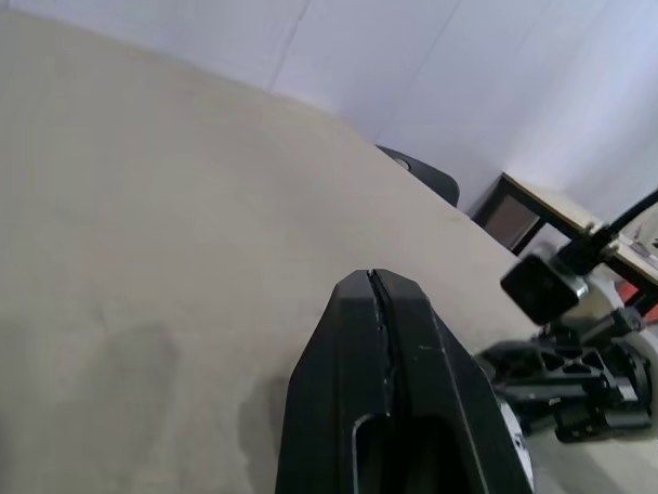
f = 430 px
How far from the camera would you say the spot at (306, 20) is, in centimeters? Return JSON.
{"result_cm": 70.0}
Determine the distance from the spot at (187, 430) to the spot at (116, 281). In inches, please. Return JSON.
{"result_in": 3.3}
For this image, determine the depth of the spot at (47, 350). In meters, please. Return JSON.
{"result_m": 0.163}
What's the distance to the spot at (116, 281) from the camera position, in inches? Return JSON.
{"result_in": 8.2}
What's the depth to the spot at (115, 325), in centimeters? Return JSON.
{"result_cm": 18.9}
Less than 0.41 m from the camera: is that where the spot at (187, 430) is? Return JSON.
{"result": true}
